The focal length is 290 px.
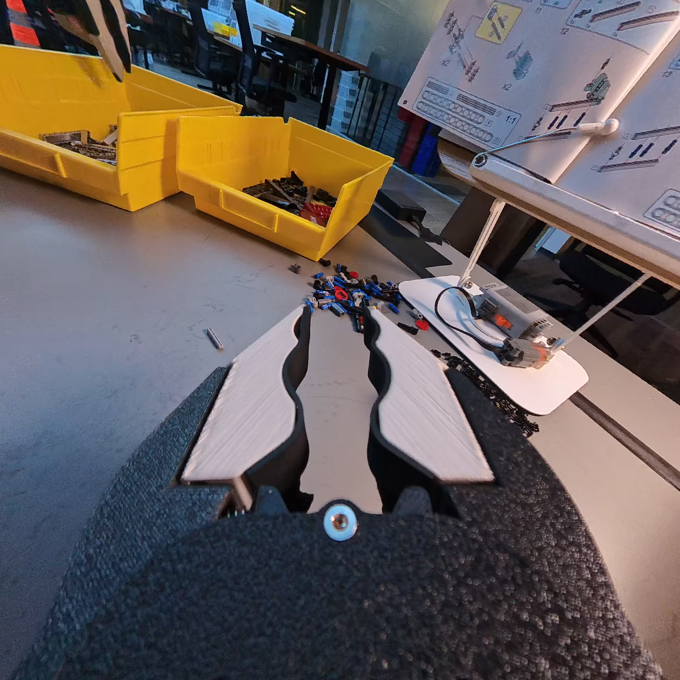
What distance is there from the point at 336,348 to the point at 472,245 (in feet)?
8.64

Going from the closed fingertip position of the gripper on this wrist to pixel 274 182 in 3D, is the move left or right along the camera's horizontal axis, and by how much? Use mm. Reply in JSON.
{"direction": "left", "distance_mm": 121}

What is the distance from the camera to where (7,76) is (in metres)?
0.34

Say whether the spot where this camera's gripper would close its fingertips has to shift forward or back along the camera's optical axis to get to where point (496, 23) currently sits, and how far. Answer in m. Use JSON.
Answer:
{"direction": "forward", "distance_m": 0.095}

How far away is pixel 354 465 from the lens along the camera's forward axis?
0.641ft

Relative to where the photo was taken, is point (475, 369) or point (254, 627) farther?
point (475, 369)

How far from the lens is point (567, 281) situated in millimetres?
1703

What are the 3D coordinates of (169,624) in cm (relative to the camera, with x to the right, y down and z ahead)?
(-2.4, 4.0, 4.1)

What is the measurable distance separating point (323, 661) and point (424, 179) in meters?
5.42

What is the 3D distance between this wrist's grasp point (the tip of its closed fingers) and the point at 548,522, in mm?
116

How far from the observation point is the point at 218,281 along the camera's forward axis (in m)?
0.30

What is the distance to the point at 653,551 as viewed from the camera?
20.8 centimetres

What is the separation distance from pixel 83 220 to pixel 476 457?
42.3 cm

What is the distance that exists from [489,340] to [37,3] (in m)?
2.95

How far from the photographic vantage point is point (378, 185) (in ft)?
1.64

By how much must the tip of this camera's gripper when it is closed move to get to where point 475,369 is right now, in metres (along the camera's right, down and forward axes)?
(0.145, 0.046, 0.154)

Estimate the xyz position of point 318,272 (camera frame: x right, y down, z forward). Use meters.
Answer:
(-0.027, -0.086, 0.364)

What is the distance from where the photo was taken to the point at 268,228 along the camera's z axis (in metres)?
0.35

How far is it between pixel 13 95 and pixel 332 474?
1.900 feet

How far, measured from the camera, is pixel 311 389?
231 mm

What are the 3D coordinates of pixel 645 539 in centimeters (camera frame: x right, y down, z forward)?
(22.9, 15.0, 21.4)

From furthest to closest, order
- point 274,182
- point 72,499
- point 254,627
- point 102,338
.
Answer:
point 274,182, point 102,338, point 72,499, point 254,627

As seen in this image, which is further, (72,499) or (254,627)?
(72,499)

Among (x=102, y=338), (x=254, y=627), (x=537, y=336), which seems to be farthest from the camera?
(x=537, y=336)

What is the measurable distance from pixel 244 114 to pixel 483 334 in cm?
455.5

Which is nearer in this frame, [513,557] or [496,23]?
[513,557]

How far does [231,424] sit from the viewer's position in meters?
0.07
